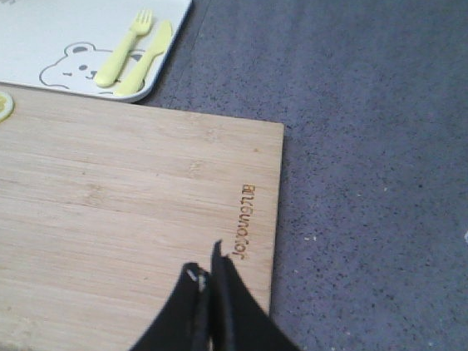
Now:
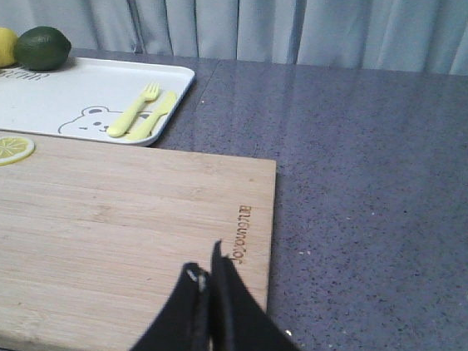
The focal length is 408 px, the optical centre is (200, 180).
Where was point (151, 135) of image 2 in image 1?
[144, 85]
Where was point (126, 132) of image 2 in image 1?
[117, 80]
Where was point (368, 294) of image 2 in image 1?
[375, 289]
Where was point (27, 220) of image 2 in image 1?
[11, 203]
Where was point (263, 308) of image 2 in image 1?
[266, 312]
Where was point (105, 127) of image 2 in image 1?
[93, 73]
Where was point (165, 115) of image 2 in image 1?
[160, 55]
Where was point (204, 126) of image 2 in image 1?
[204, 71]
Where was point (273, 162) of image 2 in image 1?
[281, 126]
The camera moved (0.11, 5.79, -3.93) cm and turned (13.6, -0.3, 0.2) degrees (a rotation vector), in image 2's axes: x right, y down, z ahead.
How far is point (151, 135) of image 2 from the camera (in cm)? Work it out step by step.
In image 1: (144, 85)
Lens distortion: small
With the camera's turn undone = (144, 85) rotated by (-13.6, 0.3, -0.2) degrees = (147, 184)
Parallax in y = 184 - 135 = 49 px
Pixels from centre = 184 - 180 = 4 px
Depth = (focal length * move down - pixels from centre * move ahead) / parallax = (408 * 5.79 - 4 * (-3.93)) / 49 = (2362.32 - (-15.72)) / 49 = 2378.04 / 49 = 48.5 cm
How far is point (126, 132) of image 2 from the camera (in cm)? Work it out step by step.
In image 1: (117, 80)
Lens distortion: small
With the camera's turn undone = (117, 80) rotated by (-13.6, 0.3, -0.2) degrees = (121, 179)
Parallax in y = 179 - 132 = 47 px
Pixels from centre = 179 - 180 = -1 px
Depth = (focal length * move down - pixels from centre * move ahead) / parallax = (408 * 5.79 - (-1) * (-3.93)) / 47 = (2362.32 - 3.93) / 47 = 2358.39 / 47 = 50.2 cm
